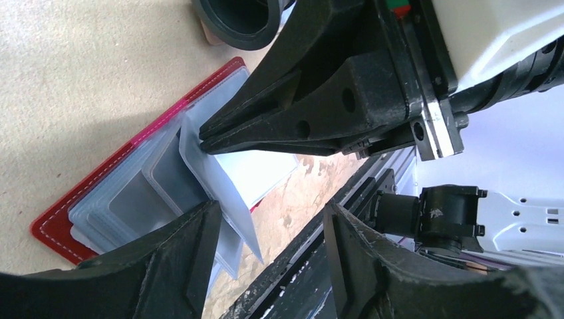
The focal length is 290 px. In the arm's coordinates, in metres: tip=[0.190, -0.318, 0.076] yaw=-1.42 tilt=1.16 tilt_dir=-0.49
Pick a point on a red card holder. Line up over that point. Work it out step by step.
Red card holder: pixel (50, 227)
Going straight down, the gripper lands at: (230, 202)
Gap right in the image: about -0.076 m
Gap up in the image: about -0.006 m
Image right, in the arm's axes = (cos(yaw), sin(yaw)) = (cos(-1.42), sin(-1.42)) = (0.150, -0.989)
Image up, in the arm's axes = (-sin(yaw), cos(yaw)) = (0.989, 0.150)
Move = gap right * image right + gap up * image up = -0.076 * (0.150, -0.989) + (-0.006) * (0.989, 0.150) = (-0.017, 0.074) m
Goal = tip + move = (0.190, -0.318) + (-0.017, 0.074) = (0.173, -0.244) m
Distance to move = sqrt((-0.017)^2 + 0.074^2) = 0.076 m
Lined up already (within 0.02 m)? 0.076 >= 0.02, so no
